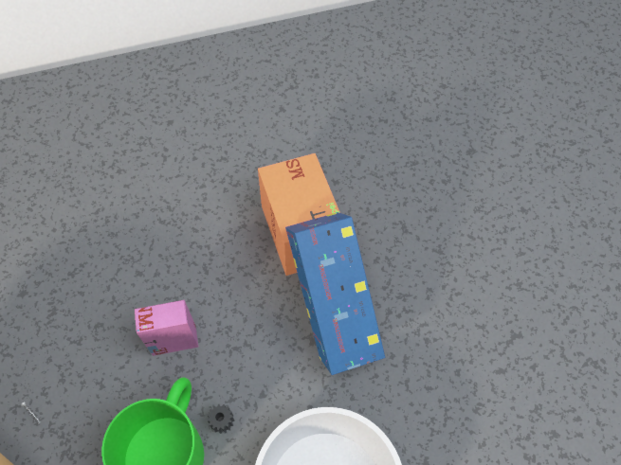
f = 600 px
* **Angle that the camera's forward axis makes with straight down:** 29 deg
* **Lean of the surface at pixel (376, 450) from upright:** 11 deg
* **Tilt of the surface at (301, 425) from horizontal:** 83 deg
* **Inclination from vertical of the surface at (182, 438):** 90 deg
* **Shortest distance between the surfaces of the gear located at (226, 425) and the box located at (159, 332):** 64mm
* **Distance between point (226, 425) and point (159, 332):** 101mm
